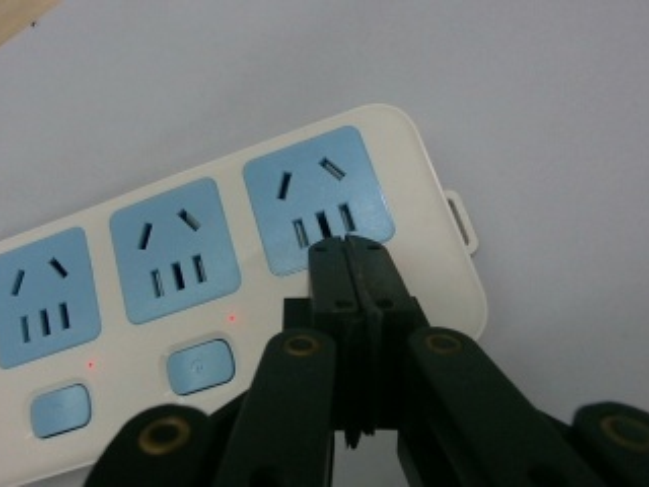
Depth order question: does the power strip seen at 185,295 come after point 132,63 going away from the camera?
Nope.

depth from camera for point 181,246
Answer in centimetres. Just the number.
12.0

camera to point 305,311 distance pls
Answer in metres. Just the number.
0.086

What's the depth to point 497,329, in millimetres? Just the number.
133

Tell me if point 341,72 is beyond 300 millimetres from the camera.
Nope.

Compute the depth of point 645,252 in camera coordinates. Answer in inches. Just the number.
5.2

